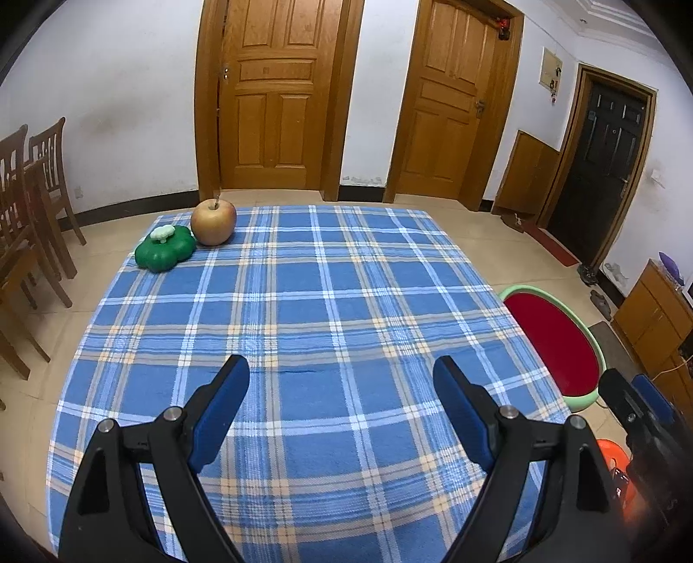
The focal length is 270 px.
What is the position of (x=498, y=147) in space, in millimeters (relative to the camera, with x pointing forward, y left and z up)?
(1759, -1317, 1177)

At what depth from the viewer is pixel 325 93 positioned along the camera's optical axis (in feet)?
4.857

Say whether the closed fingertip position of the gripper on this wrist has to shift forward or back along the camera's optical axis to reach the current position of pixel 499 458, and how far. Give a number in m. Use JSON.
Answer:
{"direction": "back", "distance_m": 0.080}

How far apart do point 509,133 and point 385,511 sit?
2.555 metres

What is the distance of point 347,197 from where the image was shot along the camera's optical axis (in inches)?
73.69

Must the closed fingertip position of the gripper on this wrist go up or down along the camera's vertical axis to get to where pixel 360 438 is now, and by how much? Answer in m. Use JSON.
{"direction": "down", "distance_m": 0.084}

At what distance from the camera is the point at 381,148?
1.658 meters

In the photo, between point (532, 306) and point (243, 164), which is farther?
point (243, 164)

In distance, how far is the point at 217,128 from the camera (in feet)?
4.994

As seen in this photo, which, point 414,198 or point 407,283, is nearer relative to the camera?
point 407,283

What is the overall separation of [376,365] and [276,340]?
0.097 meters

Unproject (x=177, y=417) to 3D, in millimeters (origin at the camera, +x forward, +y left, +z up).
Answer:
(63, 51, -40)

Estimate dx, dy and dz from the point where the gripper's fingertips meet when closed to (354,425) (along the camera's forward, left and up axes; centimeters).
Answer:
(6.1, -0.9, -7.6)

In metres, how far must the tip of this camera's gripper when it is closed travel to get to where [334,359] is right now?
0.113

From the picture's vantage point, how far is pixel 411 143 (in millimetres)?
1861

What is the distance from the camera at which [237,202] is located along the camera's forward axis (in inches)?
67.36

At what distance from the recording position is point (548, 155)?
5.894ft

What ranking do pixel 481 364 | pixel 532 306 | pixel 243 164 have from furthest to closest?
1. pixel 243 164
2. pixel 532 306
3. pixel 481 364

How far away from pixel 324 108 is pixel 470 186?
1.449 m

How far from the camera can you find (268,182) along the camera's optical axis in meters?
1.873

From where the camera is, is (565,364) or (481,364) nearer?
(481,364)

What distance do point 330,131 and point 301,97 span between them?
340 mm

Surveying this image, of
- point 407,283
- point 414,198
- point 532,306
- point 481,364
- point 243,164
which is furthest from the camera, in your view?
point 414,198

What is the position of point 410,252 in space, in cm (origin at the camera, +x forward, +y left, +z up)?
(39.9, -10.4, 5.2)

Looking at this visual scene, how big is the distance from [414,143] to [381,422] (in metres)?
2.165

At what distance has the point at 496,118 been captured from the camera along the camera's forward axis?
1.608m

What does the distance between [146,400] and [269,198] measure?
5.944 ft
